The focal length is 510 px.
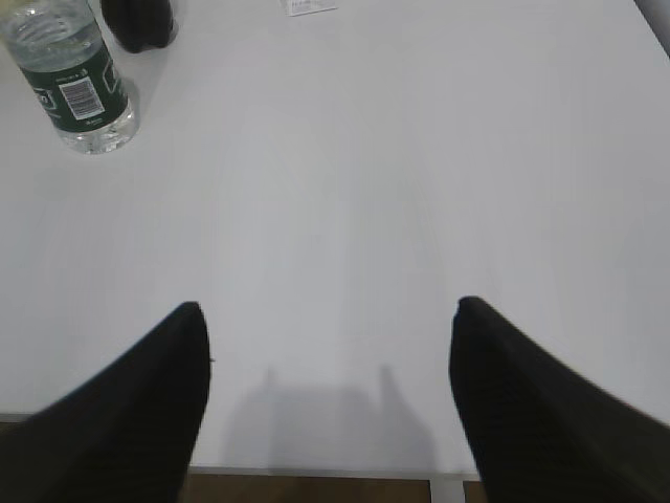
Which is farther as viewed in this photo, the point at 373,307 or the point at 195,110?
the point at 195,110

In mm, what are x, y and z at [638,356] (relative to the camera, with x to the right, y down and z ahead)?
(164, 68, 283)

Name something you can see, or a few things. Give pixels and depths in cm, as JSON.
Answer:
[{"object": "cestbon", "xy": [74, 77], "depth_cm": 32.9}]

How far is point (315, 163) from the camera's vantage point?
375 mm

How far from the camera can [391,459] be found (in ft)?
0.846

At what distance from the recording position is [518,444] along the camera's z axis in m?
0.086

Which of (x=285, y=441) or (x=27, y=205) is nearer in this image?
(x=285, y=441)

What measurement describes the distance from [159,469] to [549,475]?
0.208ft

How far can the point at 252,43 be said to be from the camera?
1.518ft

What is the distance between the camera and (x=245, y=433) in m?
0.268

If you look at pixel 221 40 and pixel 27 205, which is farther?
pixel 221 40

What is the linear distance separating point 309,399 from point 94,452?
8.69 inches

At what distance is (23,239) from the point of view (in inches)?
13.59

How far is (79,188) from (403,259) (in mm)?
236

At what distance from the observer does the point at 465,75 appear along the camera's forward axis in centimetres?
42.5

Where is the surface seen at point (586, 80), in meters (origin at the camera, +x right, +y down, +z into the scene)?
(0.200, -0.122, 0.416)

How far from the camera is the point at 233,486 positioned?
0.263m

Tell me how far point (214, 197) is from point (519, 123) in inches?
9.22
